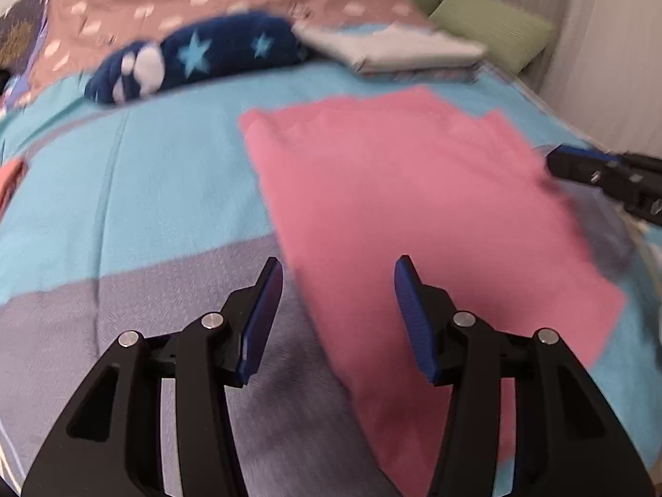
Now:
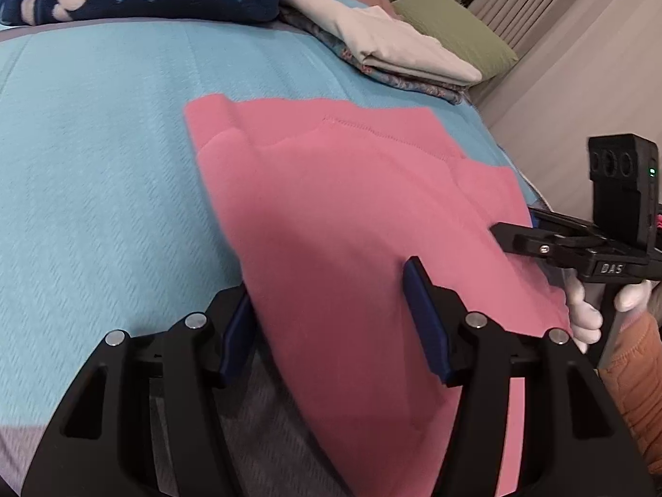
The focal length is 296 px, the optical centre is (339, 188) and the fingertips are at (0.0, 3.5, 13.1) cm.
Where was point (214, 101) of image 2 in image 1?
[250, 113]
